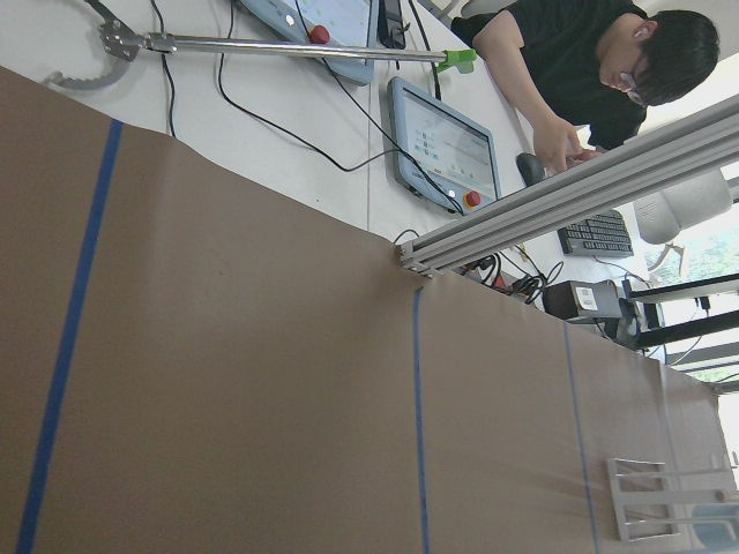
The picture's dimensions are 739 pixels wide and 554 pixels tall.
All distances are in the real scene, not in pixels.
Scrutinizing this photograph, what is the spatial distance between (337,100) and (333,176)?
14.7 centimetres

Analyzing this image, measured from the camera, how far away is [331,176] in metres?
0.827

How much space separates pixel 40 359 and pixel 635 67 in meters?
1.427

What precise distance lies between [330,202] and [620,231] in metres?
1.108

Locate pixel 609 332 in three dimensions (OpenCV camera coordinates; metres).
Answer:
(0.567, 0.126, 1.274)

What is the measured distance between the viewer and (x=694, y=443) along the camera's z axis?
4.111ft

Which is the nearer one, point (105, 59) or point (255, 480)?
point (255, 480)

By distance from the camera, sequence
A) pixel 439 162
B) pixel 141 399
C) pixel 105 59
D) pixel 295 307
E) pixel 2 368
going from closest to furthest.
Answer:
1. pixel 2 368
2. pixel 141 399
3. pixel 295 307
4. pixel 105 59
5. pixel 439 162

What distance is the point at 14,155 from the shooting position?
1.399 feet

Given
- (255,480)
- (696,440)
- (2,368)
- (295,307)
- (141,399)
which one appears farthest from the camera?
(696,440)

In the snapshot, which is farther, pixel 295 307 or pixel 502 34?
pixel 502 34

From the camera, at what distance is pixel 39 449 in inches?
15.13

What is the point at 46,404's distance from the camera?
395 mm

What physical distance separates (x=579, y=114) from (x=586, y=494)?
1099mm

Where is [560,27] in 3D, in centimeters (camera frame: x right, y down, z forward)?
(49.1, -65.3, 138.2)

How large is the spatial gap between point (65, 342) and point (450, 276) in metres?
0.515

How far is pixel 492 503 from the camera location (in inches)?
27.74

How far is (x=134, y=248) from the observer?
47.4 centimetres

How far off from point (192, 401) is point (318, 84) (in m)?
0.580

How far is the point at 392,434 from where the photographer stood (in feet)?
2.035

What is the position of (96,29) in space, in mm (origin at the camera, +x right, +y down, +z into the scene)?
(-315, -289, 616)

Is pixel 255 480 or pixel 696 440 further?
pixel 696 440

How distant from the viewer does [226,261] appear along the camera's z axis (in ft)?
1.754
